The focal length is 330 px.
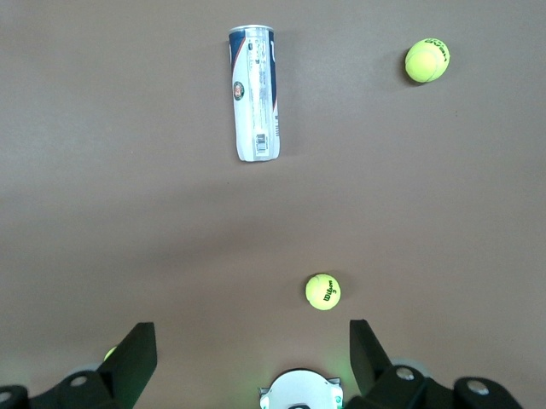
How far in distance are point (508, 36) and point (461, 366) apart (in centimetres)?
67.1

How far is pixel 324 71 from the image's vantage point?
580 millimetres

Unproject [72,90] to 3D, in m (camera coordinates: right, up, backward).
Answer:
(-0.367, 0.210, -0.594)

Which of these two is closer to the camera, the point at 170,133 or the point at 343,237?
the point at 170,133

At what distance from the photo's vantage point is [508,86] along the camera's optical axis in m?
0.577

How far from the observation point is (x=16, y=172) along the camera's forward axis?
636 millimetres

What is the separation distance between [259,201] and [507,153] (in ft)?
1.542

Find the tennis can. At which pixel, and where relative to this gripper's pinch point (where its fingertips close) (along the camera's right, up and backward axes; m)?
(254, 95), offset (-0.023, 0.242, -0.376)

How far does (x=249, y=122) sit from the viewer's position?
55.3 centimetres

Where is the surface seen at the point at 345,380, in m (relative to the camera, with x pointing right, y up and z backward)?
(0.159, -0.398, -0.747)

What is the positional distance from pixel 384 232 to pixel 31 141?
70.1cm

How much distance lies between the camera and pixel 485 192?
2.056ft

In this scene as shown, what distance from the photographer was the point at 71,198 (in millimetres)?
648

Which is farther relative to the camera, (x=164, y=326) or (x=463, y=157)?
(x=164, y=326)

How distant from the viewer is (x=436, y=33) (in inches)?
21.99

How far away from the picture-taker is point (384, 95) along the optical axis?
587 millimetres

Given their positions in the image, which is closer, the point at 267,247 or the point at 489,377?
the point at 267,247

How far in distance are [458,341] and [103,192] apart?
2.642 feet
